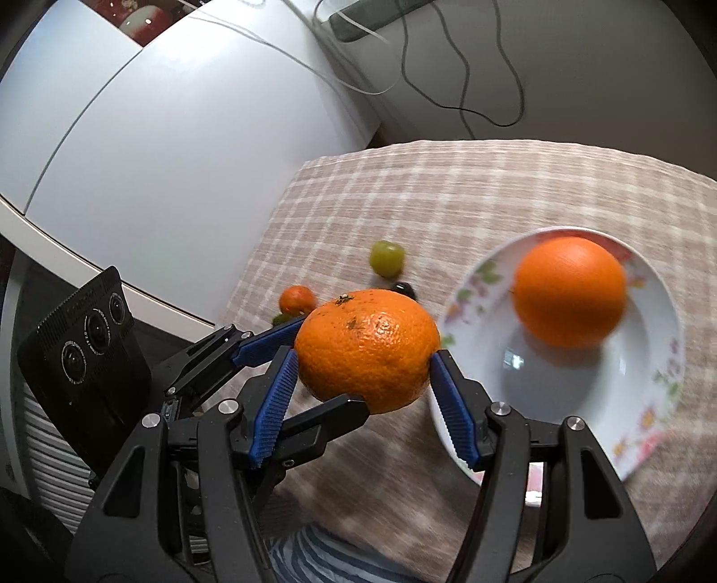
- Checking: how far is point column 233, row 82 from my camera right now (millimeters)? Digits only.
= 351
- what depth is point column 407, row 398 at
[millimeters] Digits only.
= 113
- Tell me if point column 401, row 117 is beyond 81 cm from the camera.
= No
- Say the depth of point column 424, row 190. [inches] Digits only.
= 11.2
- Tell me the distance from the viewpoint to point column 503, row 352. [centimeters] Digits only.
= 16.9
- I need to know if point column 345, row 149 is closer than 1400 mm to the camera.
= Yes
